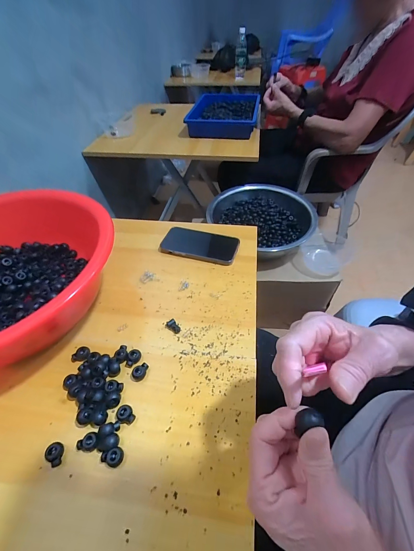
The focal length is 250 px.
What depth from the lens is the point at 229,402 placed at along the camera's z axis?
1.004 ft

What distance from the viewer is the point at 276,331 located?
0.927 meters

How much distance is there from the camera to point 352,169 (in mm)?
913

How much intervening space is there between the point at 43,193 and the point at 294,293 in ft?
2.199

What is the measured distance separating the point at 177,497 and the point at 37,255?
0.443 metres

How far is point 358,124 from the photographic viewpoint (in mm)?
749

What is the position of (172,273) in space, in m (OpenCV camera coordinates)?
(-0.062, -0.004, 0.455)

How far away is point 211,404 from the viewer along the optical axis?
1.001ft

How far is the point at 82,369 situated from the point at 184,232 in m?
0.309

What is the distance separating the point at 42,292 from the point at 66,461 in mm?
225

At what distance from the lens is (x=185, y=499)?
24.7 cm

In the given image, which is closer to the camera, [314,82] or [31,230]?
[31,230]

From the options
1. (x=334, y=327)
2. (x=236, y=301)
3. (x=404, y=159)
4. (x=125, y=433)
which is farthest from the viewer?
(x=404, y=159)

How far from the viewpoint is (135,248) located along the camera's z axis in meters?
0.504

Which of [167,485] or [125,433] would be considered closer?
[167,485]

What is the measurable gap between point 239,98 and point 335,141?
1.537ft

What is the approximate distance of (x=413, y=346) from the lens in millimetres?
238

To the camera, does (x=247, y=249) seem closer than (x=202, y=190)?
Yes

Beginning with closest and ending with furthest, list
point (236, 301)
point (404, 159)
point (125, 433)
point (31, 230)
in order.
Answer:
point (125, 433) < point (236, 301) < point (31, 230) < point (404, 159)

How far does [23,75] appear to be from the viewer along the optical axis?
650 mm

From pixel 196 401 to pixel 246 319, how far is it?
5.44 inches

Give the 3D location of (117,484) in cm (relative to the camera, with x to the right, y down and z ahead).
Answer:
(-9.1, 21.4, 25.6)

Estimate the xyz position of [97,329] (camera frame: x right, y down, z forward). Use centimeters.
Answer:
(-16.5, 8.1, 38.0)
